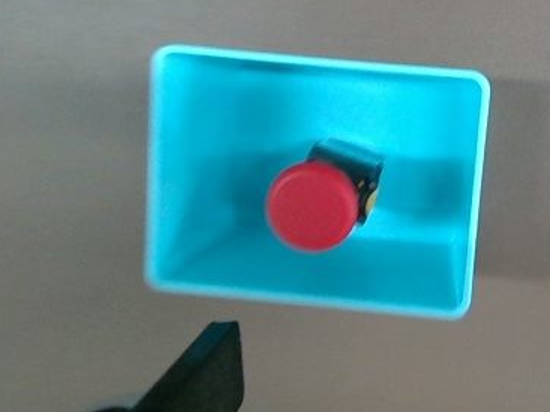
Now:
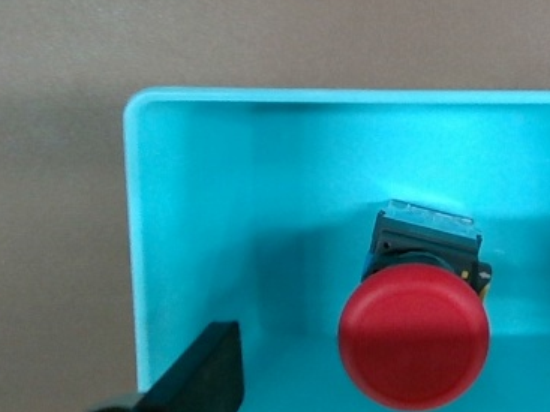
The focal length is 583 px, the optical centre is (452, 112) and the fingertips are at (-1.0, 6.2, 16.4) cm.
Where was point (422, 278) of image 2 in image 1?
[317, 171]
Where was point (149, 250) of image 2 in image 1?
[161, 147]
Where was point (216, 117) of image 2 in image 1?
[215, 69]
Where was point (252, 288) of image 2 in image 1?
[231, 190]
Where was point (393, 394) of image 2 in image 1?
[294, 239]
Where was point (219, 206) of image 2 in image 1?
[211, 128]
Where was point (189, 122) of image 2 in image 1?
[195, 69]
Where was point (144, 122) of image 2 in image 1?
[165, 64]
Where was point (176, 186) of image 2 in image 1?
[182, 109]
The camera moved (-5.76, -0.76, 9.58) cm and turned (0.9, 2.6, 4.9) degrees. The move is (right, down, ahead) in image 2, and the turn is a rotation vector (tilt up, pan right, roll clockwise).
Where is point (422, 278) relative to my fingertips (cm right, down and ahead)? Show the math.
In image 1: (317, 171)
Lens distortion: small
Corrected for the turn = (317, 171) rotated by (-0.9, -2.6, -4.9) degrees = (295, 194)
Disparity in x = 295 − 422 = -127 px
Pixels from centre = 295 − 452 = -157 px
Depth = (focal length × move right − pixels from centre × move ahead) / disparity = (583 × (-5.76) − (-157) × 9.58) / (-127) = (-3358.08 − (-1504.06)) / (-127) = -1854.02 / (-127) = 14.6 cm
Right of the camera = (x − centre x) × depth / focal length = (422 − 452) × 14.6 / 583 = -0.8 cm
Down from the camera = (y − centre y) × depth / focal length = (278 − 112) × 14.6 / 583 = 4.2 cm
Offset = (right, down, depth) − fingertips = (-0.8, 4.2, 14.6) − (-1.0, 6.2, 16.4) = (0.2, -2.0, -1.8) cm
Would closing now pinch that exact spot? no
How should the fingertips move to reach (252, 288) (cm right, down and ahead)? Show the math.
In image 1: (231, 190)
Lens distortion: small
Corrected for the turn = (231, 190) rotated by (-0.9, -2.6, -4.9) degrees = (208, 221)
Disparity in y = 221 − 288 = -67 px
Pixels from centre = 221 − 112 = 109 px
Depth = (focal length × move down − pixels from centre × move ahead) / disparity = (583 × (-0.76) − 109 × 9.58) / (-67) = (-443.08 − 1044.22) / (-67) = -1487.3 / (-67) = 22.2 cm
Right of the camera = (x − centre x) × depth / focal length = (252 − 452) × 22.2 / 583 = -7.6 cm
Down from the camera = (y − centre y) × depth / focal length = (288 − 112) × 22.2 / 583 = 6.7 cm
Offset = (right, down, depth) − fingertips = (-7.6, 6.7, 22.2) − (-1.0, 6.2, 16.4) = (-6.6, 0.5, 5.8) cm
Would closing now pinch that exact spot? no
